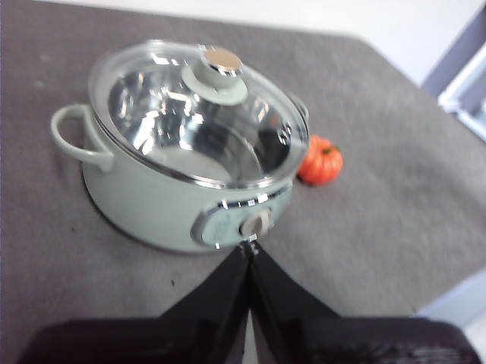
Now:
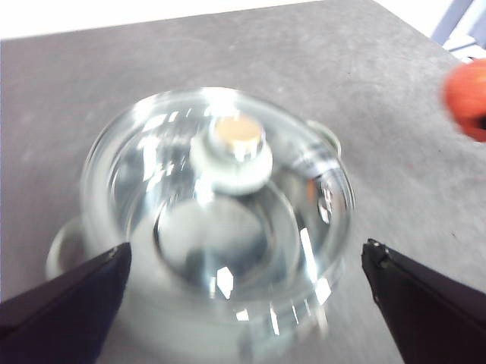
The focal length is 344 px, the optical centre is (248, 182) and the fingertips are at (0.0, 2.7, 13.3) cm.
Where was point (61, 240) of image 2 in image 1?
[63, 115]
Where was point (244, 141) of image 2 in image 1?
[225, 67]
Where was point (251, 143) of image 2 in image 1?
[231, 69]
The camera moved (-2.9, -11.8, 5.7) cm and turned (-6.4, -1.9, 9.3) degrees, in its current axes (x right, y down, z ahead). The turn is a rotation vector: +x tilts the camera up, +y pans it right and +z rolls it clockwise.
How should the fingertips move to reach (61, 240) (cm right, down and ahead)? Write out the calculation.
Match in image 1: (63, 115)
Lens distortion: small
Without the rotation = (63, 115) rotated by (6.4, 1.9, -9.3) degrees = (62, 106)
Parallax in y = 106 - 240 = -134 px
Pixels from centre = 106 - 182 = -76 px
Depth = (focal length × move down - pixels from centre × move ahead) / parallax = (344 × (-11.8) - (-76) × 5.7) / (-134) = (-4059.2 - (-433.2)) / (-134) = -3626 / (-134) = 27.1 cm
Right of the camera = (x - centre x) × depth / focal length = (61 - 248) × 27.1 / 344 = -14.7 cm
Down from the camera = (y - centre y) × depth / focal length = (240 - 182) × 27.1 / 344 = 4.6 cm
From the fingertips = (right, down, depth) - fingertips = (-14.7, 4.6, 27.1) - (0.0, 2.7, 13.3) = (-14.7, 1.9, 13.8) cm
Would closing now pinch that exact spot? no
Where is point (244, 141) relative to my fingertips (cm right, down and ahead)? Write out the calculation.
Match in image 1: (225, 67)
Lens distortion: small
Without the rotation = (225, 67) rotated by (6.4, 1.9, -9.3) degrees = (213, 28)
Parallax in y = 28 - 141 = -113 px
Pixels from centre = 28 - 182 = -154 px
Depth = (focal length × move down - pixels from centre × move ahead) / parallax = (344 × (-11.8) - (-154) × 5.7) / (-113) = (-4059.2 - (-877.8)) / (-113) = -3181.4 / (-113) = 28.2 cm
Right of the camera = (x - centre x) × depth / focal length = (244 - 248) × 28.2 / 344 = -0.3 cm
Down from the camera = (y - centre y) × depth / focal length = (141 - 182) × 28.2 / 344 = -3.4 cm
From the fingertips = (right, down, depth) - fingertips = (-0.3, -3.4, 28.2) - (0.0, 2.7, 13.3) = (-0.3, -6.1, 14.9) cm
Would closing now pinch that exact spot? no
